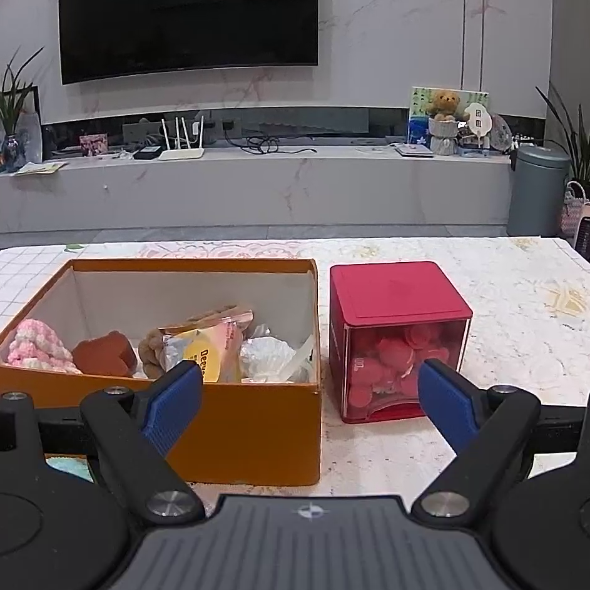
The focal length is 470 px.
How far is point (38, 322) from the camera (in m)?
0.40
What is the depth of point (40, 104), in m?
2.00
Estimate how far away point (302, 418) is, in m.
0.33
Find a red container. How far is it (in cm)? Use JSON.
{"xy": [393, 314], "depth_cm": 40.7}
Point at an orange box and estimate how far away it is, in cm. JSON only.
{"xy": [251, 433], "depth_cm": 34.0}
